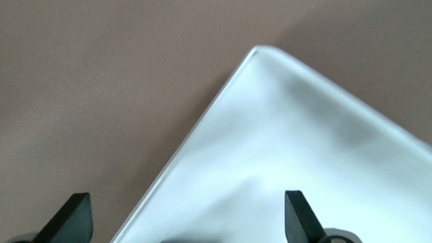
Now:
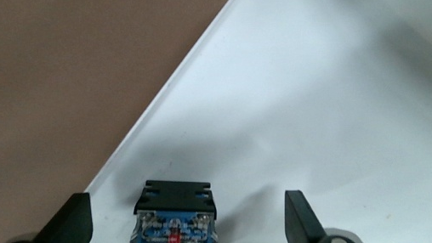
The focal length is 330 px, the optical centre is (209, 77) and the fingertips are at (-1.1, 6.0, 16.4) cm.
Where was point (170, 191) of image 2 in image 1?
out of view
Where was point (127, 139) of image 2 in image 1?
[131, 216]
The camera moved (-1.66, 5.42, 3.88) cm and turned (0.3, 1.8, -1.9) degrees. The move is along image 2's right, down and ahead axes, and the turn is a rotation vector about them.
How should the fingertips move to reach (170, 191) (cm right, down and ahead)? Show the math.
Match in image 1: out of view, so can't triangulate
Depth by eye: about 15.4 cm
Right of the camera = (x - centre x) * depth / focal length = (170 - 209) * 15.4 / 330 = -1.8 cm
Down from the camera = (y - centre y) * depth / focal length = (191 - 77) * 15.4 / 330 = 5.3 cm
Offset = (right, down, depth) - fingertips = (-1.8, 5.3, 15.4) - (-1.1, 6.0, 16.4) = (-0.7, -0.7, -1.0) cm
Between the fingers? yes
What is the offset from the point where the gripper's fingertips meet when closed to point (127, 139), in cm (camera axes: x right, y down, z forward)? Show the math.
Match in image 1: (131, 216)
Lens distortion: small
Without the rotation = (131, 216) rotated by (-0.3, -1.8, 1.9) degrees = (115, 216)
Disparity in y = 216 - 139 = 77 px
Pixels from centre = 216 - 77 = 139 px
Depth = (focal length * move down - pixels from centre * move ahead) / disparity = (330 * 5.42 - 139 * 3.88) / 77 = (1788.6 - 539.32) / 77 = 1249.28 / 77 = 16.2 cm
Right of the camera = (x - centre x) * depth / focal length = (127 - 209) * 16.2 / 330 = -4.0 cm
Down from the camera = (y - centre y) * depth / focal length = (139 - 77) * 16.2 / 330 = 3.0 cm
Offset = (right, down, depth) - fingertips = (-4.0, 3.0, 16.2) - (-1.1, 6.0, 16.4) = (-2.9, -3.0, -0.2) cm
Between the fingers? no
